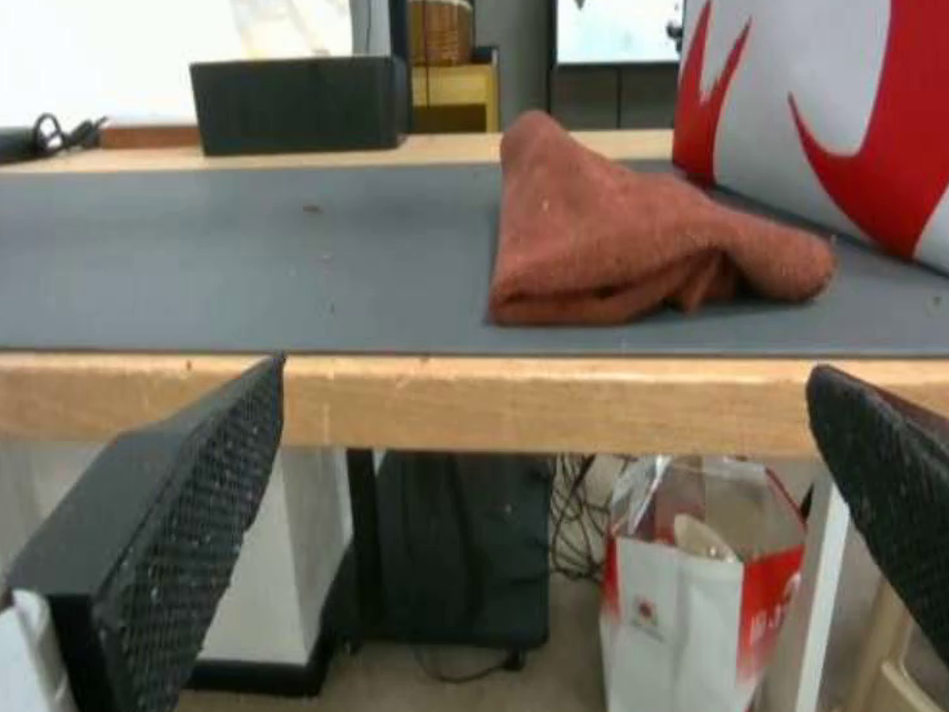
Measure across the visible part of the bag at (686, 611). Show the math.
Actual span: about 28.3 cm
Edges: (603, 604), (780, 621)
Span in the image = sqrt((780 - 603)^2 + (621 - 604)^2) = 178 px
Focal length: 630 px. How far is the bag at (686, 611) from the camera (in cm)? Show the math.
Distance from the camera = focal length * actual span / span in the image = 630 * 28.3 / 178 = 100.2 cm
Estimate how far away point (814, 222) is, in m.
0.36
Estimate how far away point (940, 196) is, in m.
0.28
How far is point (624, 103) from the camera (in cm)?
275.1
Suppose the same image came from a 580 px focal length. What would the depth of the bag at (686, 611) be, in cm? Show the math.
Distance from the camera = focal length * actual span / span in the image = 580 * 28.3 / 178 = 92.2 cm
